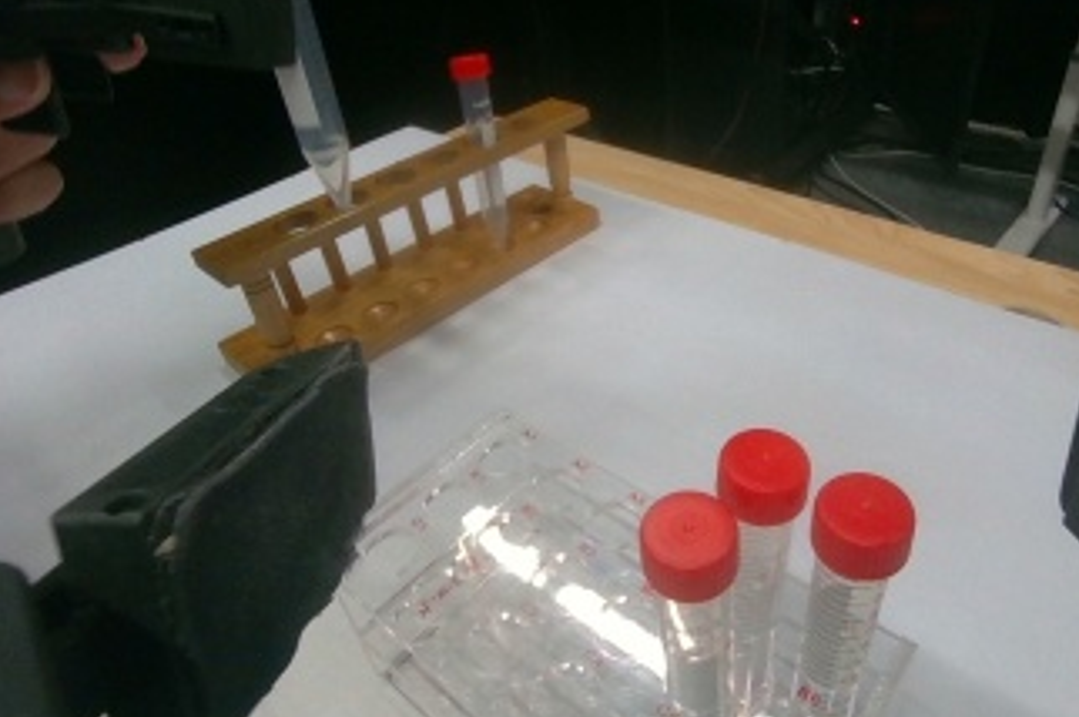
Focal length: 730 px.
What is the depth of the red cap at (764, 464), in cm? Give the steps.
Actual span: about 2.1 cm
Edge pixels: (764, 430), (764, 524)
Span in pixels = 524 - 430 = 94 px
Depth = focal length * actual span / span in pixels = 730 * 2.1 / 94 = 16.3 cm
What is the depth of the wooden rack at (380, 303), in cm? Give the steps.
Actual span: about 8.8 cm
Edge pixels: (380, 173), (441, 318)
Span in pixels = sqrt((441 - 380)^2 + (318 - 173)^2) = 157 px
Depth = focal length * actual span / span in pixels = 730 * 8.8 / 157 = 40.9 cm
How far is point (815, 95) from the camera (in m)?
1.832
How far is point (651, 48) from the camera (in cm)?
162.7
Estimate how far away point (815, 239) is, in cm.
52.3
